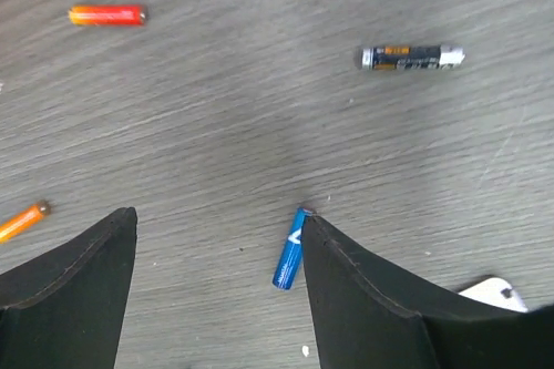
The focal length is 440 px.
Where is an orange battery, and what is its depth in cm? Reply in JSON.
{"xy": [38, 211], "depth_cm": 25.8}
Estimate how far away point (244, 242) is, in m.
0.23
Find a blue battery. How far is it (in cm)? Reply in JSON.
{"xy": [291, 256], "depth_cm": 21.6}
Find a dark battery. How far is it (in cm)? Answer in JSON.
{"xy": [385, 57], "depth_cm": 19.4}
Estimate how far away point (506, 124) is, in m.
0.19
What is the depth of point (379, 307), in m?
0.08
